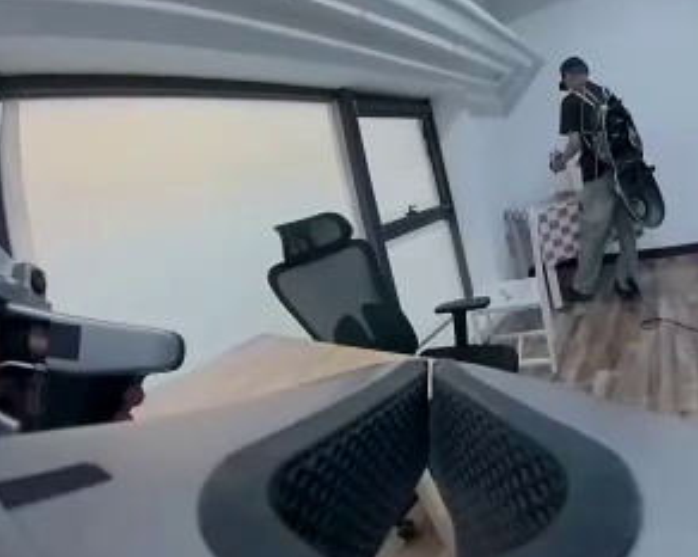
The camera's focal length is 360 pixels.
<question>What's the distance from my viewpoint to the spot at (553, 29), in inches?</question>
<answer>I'd say 92.0 inches.</answer>
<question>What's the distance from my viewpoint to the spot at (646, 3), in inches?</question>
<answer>I'd say 66.9 inches.</answer>
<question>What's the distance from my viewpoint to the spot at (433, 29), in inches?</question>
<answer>I'd say 68.0 inches.</answer>
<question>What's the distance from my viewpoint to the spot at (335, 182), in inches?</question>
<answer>I'd say 78.9 inches.</answer>
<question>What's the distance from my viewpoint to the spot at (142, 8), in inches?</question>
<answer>I'd say 37.3 inches.</answer>
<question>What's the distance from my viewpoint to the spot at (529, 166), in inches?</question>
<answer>I'd say 116.0 inches.</answer>
